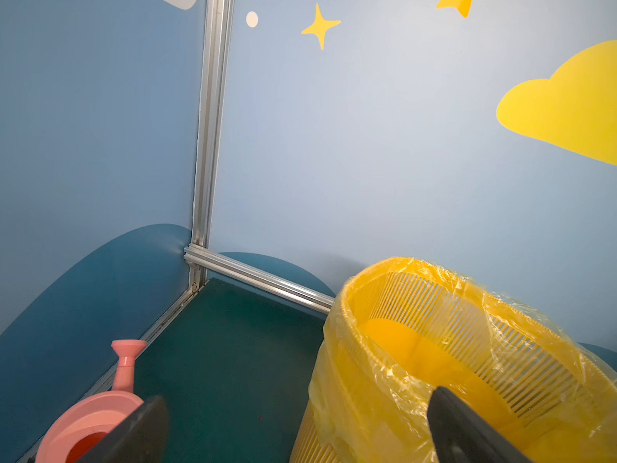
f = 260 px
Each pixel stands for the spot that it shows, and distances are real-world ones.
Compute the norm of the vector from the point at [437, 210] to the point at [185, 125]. Approximately 49.3 cm.
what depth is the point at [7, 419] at Looks like 27.2 cm.
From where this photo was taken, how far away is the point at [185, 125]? That's 47.3 cm.
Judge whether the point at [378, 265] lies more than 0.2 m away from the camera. Yes
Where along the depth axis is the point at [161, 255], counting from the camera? Looks like 50.7 cm.
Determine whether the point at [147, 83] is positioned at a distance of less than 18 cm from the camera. No
